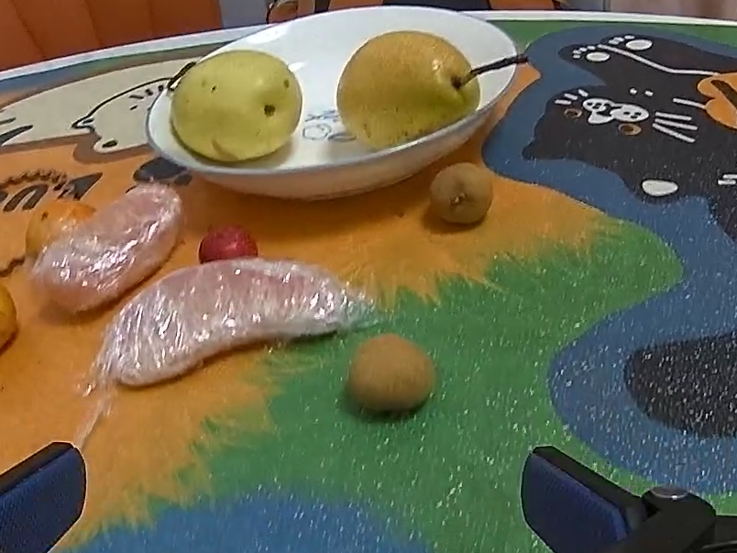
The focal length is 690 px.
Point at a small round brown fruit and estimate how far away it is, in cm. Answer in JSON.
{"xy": [390, 377], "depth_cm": 22.0}
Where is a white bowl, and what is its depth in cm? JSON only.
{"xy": [338, 174], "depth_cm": 29.2}
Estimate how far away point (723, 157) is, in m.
0.296
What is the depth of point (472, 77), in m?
0.279
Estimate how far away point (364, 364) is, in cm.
22.5
